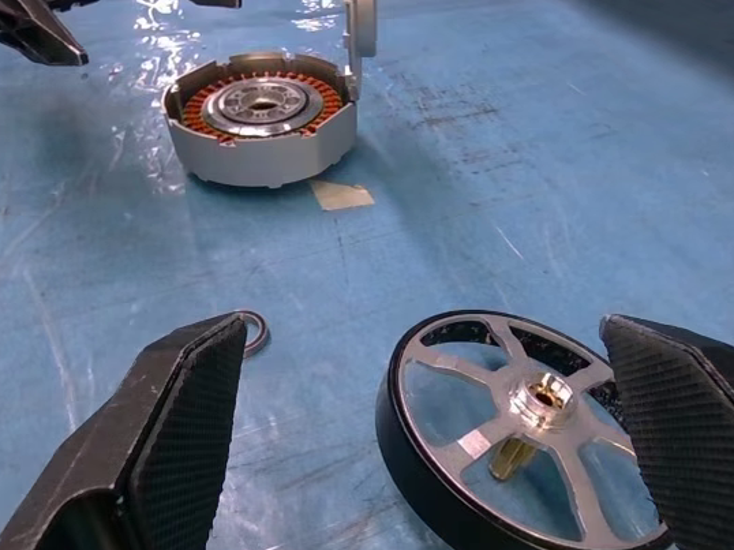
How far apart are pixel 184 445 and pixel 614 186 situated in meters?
0.259

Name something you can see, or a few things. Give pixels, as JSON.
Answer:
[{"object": "rotor", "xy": [531, 461]}]

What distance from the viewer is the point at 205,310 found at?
0.210m

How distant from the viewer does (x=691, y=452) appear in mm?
77

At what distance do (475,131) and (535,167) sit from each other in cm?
4.4

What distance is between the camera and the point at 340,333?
19.9cm

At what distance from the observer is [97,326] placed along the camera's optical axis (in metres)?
0.205

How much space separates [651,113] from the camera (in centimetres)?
32.9

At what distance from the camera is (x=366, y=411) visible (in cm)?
17.6

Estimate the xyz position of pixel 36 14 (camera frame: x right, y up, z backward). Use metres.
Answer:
(-0.116, 0.091, -0.187)

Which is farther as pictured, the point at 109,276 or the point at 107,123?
the point at 107,123

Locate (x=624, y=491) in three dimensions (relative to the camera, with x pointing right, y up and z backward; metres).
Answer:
(0.076, -0.064, -0.158)

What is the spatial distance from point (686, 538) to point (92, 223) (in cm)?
25.3

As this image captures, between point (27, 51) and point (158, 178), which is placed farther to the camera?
point (158, 178)

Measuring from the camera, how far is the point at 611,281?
0.222m

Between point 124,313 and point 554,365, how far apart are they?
6.34 inches

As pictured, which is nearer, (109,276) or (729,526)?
(729,526)

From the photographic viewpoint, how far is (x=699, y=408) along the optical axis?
0.075 m
